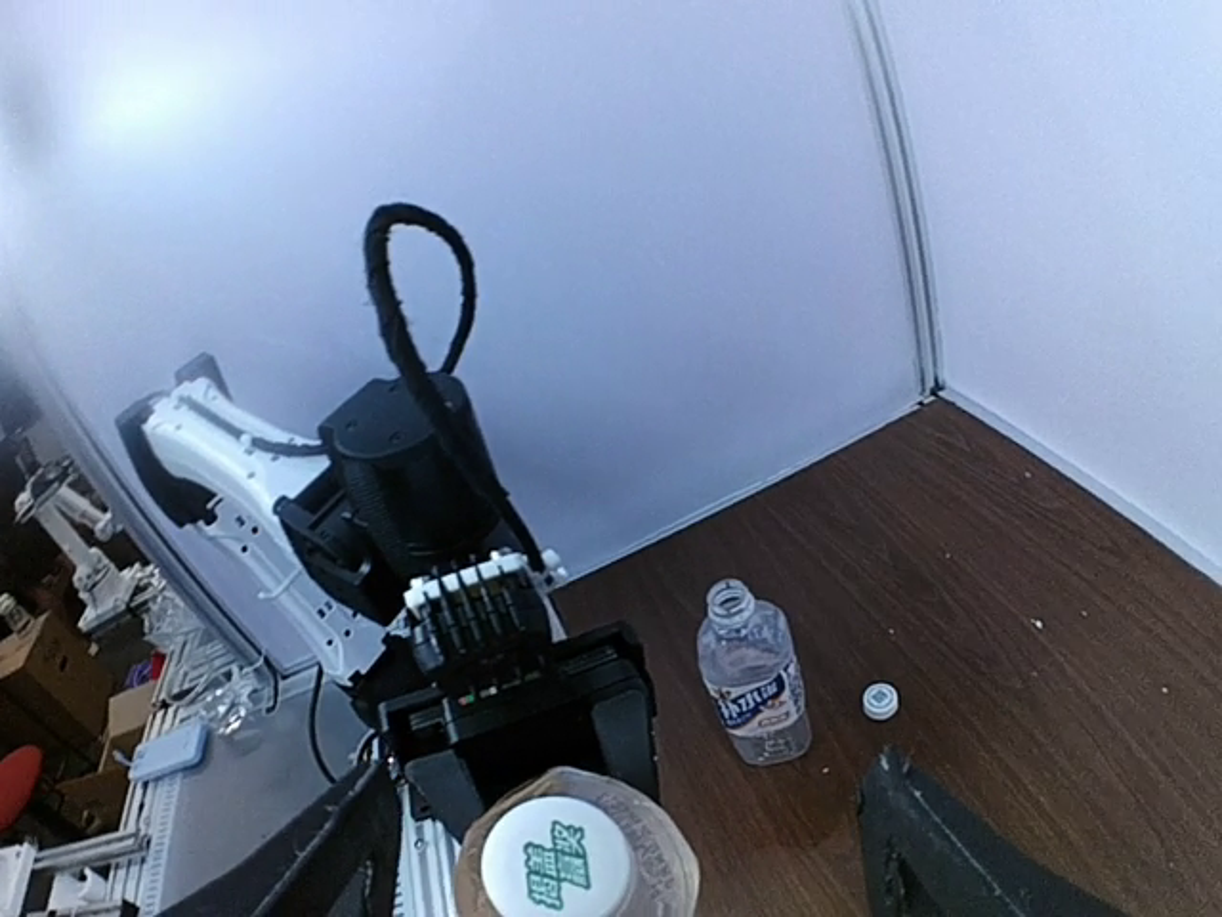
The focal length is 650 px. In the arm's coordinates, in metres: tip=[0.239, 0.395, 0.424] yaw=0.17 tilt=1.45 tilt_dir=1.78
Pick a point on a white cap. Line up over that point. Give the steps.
White cap: pixel (558, 858)
Spot straight below the gripper: below the image
Error right in the image ~ -0.019 m
Error up in the image ~ -0.002 m
Image right, in the arm's axes = (cos(yaw), sin(yaw)) = (cos(0.17), sin(0.17)) = (0.986, 0.169)
Image up, in the arm's axes = (-sin(yaw), cos(yaw)) = (-0.169, 0.986)
Move = error right * image right + error up * image up = -0.019 * (0.986, 0.169) + (-0.002) * (-0.169, 0.986) = (-0.018, -0.005) m
New position = tip + move = (0.239, 0.395) + (-0.018, -0.005) = (0.221, 0.390) m
Distance to move = sqrt((-0.018)**2 + (-0.005)**2) = 0.019 m
Lined up before the move (within 0.02 m)? 0.019 < 0.02, so yes
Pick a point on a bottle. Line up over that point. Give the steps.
Bottle: pixel (745, 644)
Spot straight below the gripper: below the image
Error right in the image ~ 0.005 m
Error up in the image ~ 0.239 m
Image right, in the arm's axes = (cos(yaw), sin(yaw)) = (cos(0.17), sin(0.17)) = (0.986, 0.169)
Image up, in the arm's axes = (-sin(yaw), cos(yaw)) = (-0.169, 0.986)
Move = error right * image right + error up * image up = 0.005 * (0.986, 0.169) + 0.239 * (-0.169, 0.986) = (-0.035, 0.236) m
New position = tip + move = (0.239, 0.395) + (-0.035, 0.236) = (0.204, 0.631) m
Distance to move = sqrt((-0.035)**2 + 0.236**2) = 0.239 m
Lined up before the move (within 0.02 m)? 0.239 >= 0.02, so no
